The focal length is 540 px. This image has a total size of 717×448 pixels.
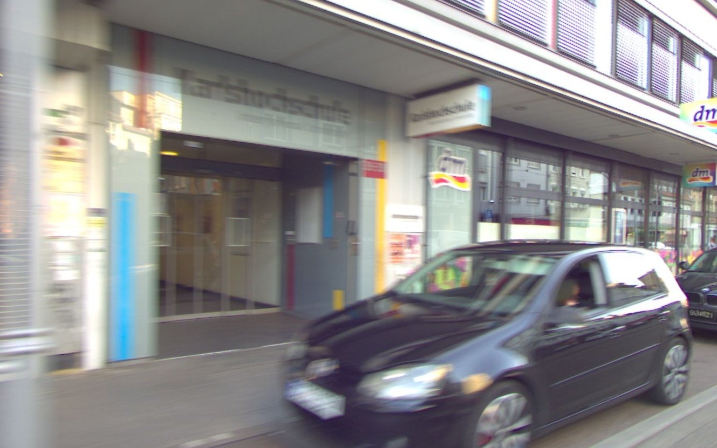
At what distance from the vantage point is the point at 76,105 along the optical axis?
5.42 meters

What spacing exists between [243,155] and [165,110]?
4.60 metres

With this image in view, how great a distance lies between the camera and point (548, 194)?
35.0 feet

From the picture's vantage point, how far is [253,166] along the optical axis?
350 inches

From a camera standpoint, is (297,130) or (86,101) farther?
(297,130)

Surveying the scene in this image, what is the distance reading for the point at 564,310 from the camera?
4.52 metres

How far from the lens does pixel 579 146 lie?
436 inches

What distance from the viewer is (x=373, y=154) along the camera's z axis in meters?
7.76

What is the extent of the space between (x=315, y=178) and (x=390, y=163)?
1.27 meters

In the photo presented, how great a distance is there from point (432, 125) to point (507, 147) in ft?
8.71

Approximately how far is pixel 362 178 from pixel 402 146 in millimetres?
935

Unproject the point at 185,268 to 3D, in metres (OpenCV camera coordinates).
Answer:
(-4.08, 1.01, 12.75)

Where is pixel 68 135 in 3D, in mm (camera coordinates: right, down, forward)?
(-2838, -831, 5348)

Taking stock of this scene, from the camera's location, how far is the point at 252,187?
8962 mm

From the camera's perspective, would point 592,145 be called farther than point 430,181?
Yes

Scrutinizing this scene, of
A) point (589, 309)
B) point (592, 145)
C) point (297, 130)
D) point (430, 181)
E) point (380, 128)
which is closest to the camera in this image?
point (589, 309)

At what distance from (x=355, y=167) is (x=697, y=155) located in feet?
34.8

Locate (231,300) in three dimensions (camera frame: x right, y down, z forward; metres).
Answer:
(-2.47, 1.44, 10.46)

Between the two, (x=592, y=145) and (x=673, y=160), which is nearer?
(x=592, y=145)

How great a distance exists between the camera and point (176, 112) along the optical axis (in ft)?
19.6

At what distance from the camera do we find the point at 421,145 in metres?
8.40

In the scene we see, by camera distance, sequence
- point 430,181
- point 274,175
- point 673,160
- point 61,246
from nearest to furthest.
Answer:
1. point 61,246
2. point 430,181
3. point 274,175
4. point 673,160

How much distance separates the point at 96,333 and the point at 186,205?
24.8ft
